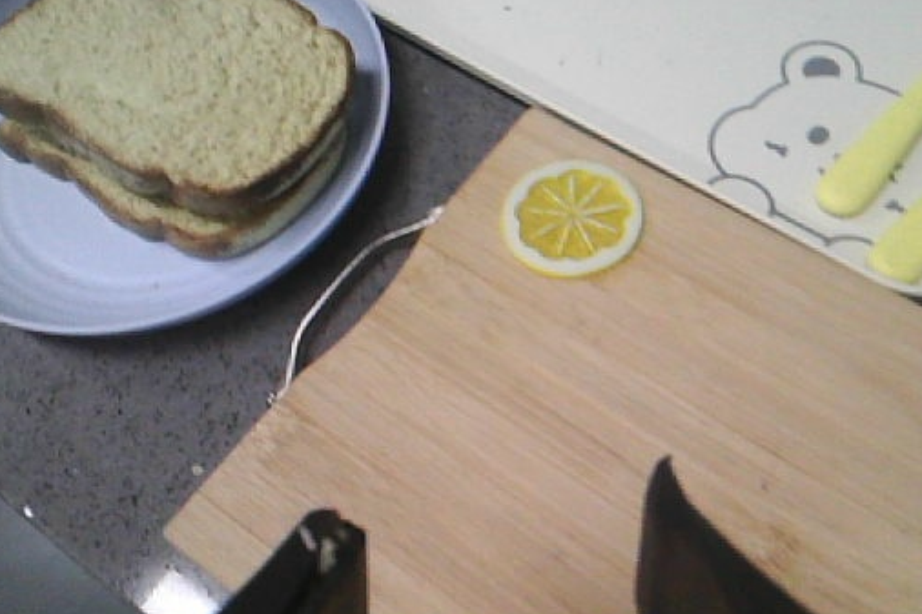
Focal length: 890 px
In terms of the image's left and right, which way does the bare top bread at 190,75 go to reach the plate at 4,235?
Left.
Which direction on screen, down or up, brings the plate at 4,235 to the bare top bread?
Up.
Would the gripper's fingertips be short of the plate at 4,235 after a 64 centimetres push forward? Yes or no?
No.
